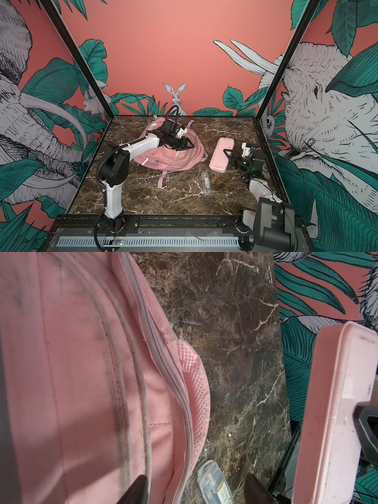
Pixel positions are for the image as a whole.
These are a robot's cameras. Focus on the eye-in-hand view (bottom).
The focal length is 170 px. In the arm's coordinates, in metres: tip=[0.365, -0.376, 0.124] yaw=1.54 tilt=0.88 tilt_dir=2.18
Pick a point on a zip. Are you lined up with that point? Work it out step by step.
Zip: at (167, 368)
Spot straight below the gripper: (146, 457)
Error right in the picture ≈ 0.013 m
Error up in the picture ≈ 0.066 m
Picture right, in the arm's axes = (cos(yaw), sin(yaw)) = (cos(1.54), sin(1.54)) = (0.031, 1.000)
Picture up, in the arm's axes = (-sin(yaw), cos(yaw)) = (-1.000, 0.031)
Move = error right × picture right + error up × picture up = 0.013 × (0.031, 1.000) + 0.066 × (-1.000, 0.031) = (-0.066, 0.015) m
New position = tip + move = (0.365, -0.376) + (-0.066, 0.015) = (0.299, -0.361) m
Distance to move = √((-0.066)² + 0.015²) = 0.068 m
Lined up (within 0.02 m)? 0.068 ≥ 0.02, so no
